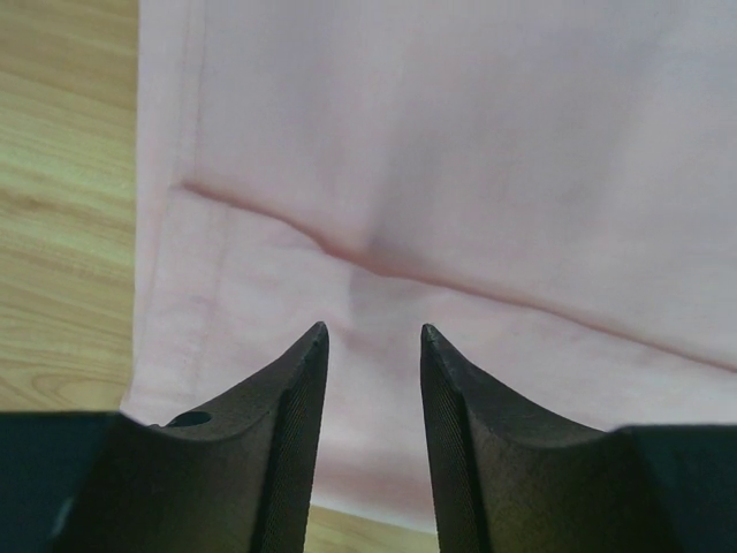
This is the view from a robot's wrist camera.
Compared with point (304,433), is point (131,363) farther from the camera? yes
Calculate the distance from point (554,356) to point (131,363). I'd say 7.4 in.
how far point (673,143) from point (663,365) Around 3.6 in.
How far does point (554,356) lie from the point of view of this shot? It's 7.5 in away.
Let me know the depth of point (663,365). 7.4 in.
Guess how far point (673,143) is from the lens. The depth is 6.7 in.
